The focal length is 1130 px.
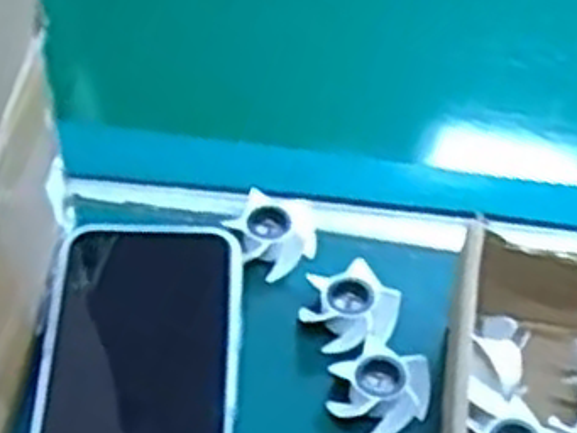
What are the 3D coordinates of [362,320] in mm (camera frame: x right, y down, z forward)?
(34, 48, 515)

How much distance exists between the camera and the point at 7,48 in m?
0.43

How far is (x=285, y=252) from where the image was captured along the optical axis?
543 millimetres

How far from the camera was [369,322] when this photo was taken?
51.2 cm

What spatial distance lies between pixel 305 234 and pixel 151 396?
165 mm

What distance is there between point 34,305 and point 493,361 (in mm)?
203

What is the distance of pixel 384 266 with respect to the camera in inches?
22.05

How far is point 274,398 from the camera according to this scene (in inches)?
19.14

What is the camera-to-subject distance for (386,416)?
18.95 inches

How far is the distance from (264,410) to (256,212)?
0.11 m

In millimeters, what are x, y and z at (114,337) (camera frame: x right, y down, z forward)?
(-97, 68, 626)

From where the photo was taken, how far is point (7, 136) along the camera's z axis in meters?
0.45

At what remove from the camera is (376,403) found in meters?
0.48

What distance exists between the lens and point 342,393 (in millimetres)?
496

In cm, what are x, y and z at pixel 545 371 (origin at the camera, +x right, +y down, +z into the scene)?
(11.9, 7.1, 51.3)

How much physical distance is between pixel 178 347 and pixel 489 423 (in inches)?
9.32

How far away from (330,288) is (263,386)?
0.06 metres

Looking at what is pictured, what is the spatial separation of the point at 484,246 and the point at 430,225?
3.54 inches
